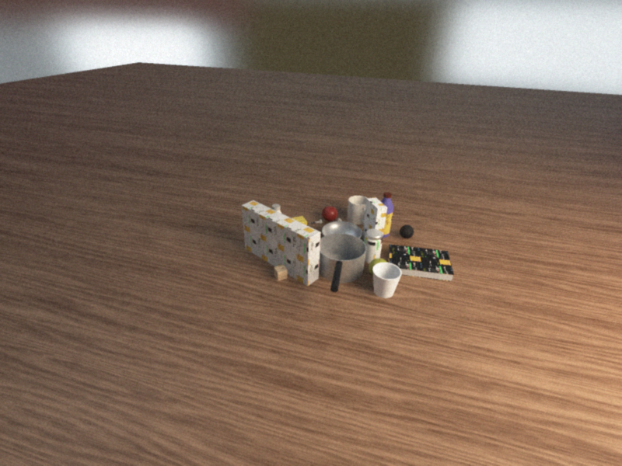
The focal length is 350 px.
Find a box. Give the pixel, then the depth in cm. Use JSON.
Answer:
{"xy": [281, 241], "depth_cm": 116.8}

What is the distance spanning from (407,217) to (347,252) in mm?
436

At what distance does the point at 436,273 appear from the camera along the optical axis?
3.963 ft

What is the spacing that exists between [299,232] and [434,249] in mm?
553

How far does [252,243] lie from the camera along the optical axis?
129.8cm

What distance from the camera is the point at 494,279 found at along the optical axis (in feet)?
4.025

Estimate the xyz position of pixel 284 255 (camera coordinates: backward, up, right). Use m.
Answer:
(-1.189, -0.078, -0.088)

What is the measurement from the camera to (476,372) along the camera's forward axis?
902 millimetres

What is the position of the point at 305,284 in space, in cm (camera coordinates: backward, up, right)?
(-117.6, -17.3, -2.0)

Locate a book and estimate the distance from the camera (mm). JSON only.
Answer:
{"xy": [421, 262], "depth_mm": 1255}

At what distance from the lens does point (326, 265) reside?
46.06 inches

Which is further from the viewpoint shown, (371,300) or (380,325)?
(371,300)

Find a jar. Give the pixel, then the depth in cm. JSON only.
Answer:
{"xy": [372, 244], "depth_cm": 123.7}

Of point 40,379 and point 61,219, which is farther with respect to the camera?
point 61,219

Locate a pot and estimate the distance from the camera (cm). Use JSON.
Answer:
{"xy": [341, 251], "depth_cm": 131.6}

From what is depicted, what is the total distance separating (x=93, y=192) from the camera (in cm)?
172.9

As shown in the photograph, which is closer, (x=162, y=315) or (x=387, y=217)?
(x=162, y=315)

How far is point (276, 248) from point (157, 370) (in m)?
0.513

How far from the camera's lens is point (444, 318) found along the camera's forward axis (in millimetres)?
1060

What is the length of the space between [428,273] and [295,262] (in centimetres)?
46.1

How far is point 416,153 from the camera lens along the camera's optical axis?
2.339m
